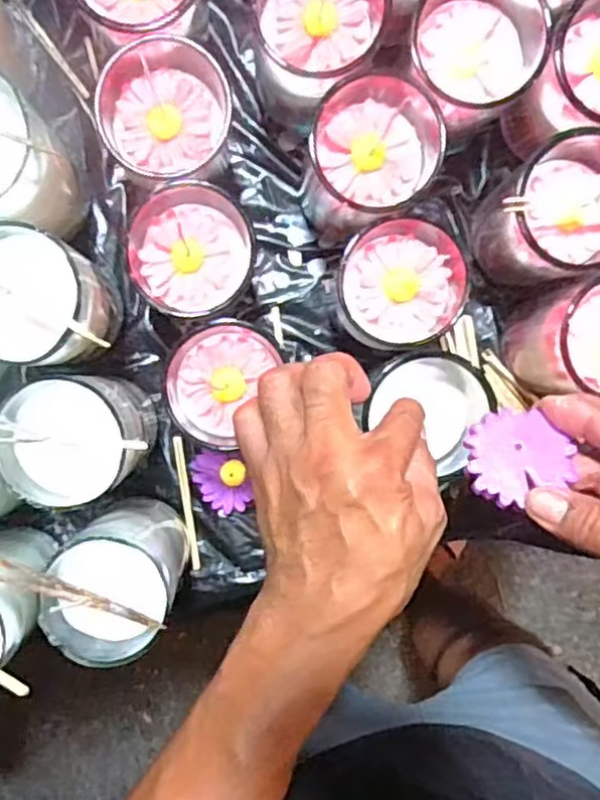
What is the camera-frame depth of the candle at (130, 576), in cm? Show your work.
Edges: (114, 506), (113, 667)
Physical size across the line of sight ~ 9.5 cm
Size in the image = sqrt((114 - 113)**2 + (667 - 506)**2) = 161 px
Focal length ~ 690 px
Depth = focal length * physical size / size in the image = 690 * 9.5 / 161 = 40.7 cm
